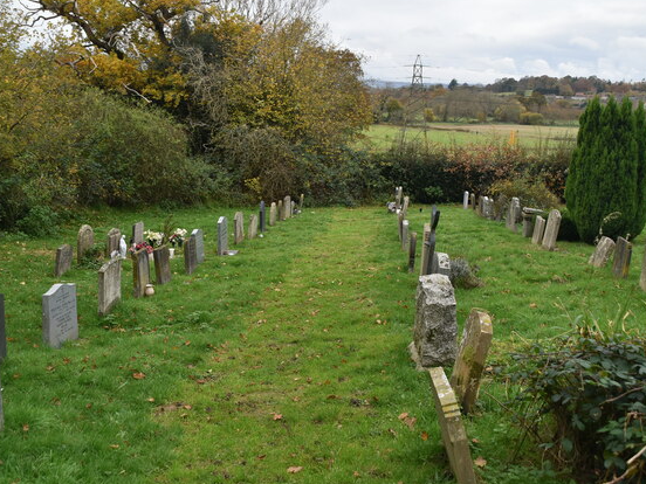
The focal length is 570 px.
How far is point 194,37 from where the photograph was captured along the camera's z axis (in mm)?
27313

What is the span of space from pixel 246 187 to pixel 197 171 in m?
2.98

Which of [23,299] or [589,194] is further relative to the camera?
[589,194]

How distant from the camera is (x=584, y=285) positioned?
10.6m

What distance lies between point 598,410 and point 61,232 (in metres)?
16.4

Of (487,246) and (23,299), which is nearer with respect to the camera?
(23,299)

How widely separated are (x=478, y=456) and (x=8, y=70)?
45.7ft

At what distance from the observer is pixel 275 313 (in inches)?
393

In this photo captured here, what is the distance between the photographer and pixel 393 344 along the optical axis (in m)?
7.85

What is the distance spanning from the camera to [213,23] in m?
27.6

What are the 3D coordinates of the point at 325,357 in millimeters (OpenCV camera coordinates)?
(43, 1593, 7831)

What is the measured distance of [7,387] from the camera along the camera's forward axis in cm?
617

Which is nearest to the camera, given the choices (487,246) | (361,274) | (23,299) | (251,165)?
(23,299)

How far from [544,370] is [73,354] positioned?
5875 mm

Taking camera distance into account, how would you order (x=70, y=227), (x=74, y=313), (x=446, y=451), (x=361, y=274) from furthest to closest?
(x=70, y=227) > (x=361, y=274) > (x=74, y=313) > (x=446, y=451)

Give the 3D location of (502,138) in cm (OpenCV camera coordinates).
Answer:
(1103, -636, 3443)

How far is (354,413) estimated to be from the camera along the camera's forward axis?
599cm

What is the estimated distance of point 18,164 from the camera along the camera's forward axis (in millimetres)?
15214

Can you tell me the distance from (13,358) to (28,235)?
10.2 metres

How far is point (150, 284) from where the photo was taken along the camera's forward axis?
36.1ft

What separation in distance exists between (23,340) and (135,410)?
8.98 ft

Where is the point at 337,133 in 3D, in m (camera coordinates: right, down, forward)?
(0.74, -5.38, 28.15)

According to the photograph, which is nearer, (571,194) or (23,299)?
(23,299)
